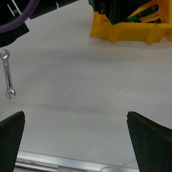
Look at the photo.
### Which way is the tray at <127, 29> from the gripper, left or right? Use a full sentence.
Horizontally, the tray at <127, 29> is offset from the gripper to the right.

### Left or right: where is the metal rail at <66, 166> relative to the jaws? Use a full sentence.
The metal rail at <66, 166> is positioned to the gripper's left.

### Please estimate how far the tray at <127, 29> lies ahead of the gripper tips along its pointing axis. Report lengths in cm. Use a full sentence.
The remaining forward travel before the fingers are even with the tray at <127, 29> is 26.5 cm.

